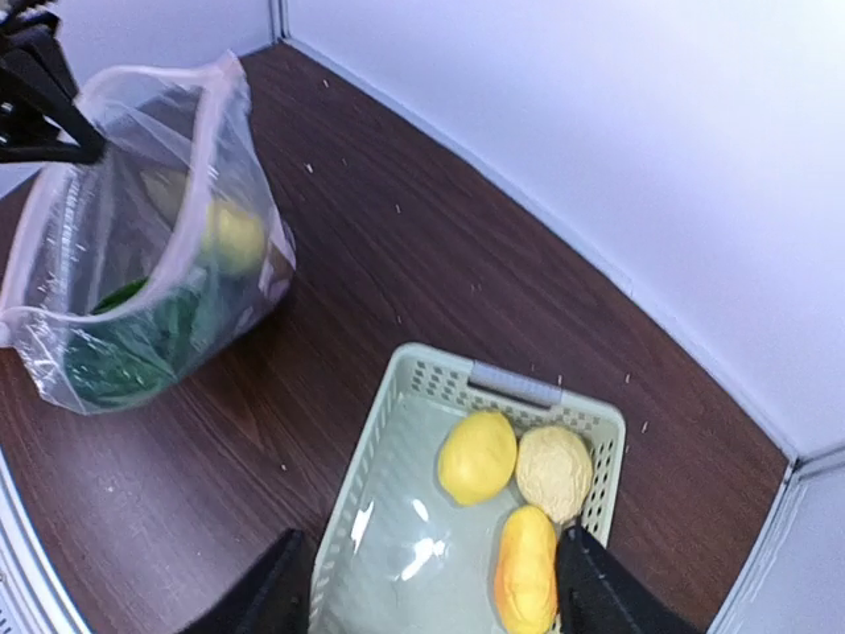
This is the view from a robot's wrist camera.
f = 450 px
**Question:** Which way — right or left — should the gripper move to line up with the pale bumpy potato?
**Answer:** right

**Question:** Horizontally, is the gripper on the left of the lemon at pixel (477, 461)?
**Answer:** yep

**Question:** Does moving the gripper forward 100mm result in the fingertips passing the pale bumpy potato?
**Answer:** nope

